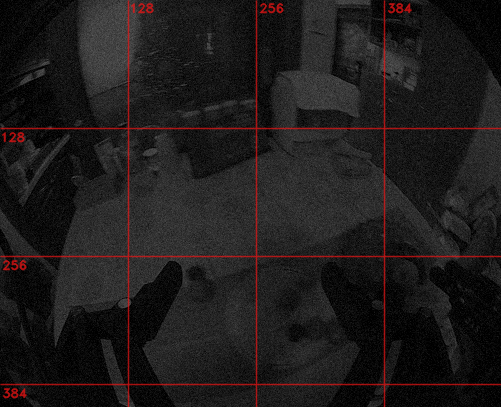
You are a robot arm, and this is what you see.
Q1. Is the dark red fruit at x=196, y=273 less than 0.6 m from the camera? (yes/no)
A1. yes

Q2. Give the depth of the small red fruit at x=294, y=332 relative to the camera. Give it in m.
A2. 0.268 m

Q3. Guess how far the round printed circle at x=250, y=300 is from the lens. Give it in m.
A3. 0.331 m

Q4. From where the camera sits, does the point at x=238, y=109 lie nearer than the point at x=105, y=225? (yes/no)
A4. no

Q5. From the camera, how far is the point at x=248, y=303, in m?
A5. 0.327 m

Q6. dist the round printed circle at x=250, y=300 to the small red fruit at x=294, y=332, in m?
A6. 0.102 m

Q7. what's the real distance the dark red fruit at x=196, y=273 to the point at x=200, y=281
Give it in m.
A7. 0.023 m

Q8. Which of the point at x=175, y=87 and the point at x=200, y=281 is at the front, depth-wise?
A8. the point at x=200, y=281

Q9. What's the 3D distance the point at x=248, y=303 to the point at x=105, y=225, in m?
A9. 0.448 m

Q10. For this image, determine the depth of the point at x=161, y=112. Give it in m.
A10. 0.559 m

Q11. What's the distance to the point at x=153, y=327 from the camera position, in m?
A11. 0.067 m

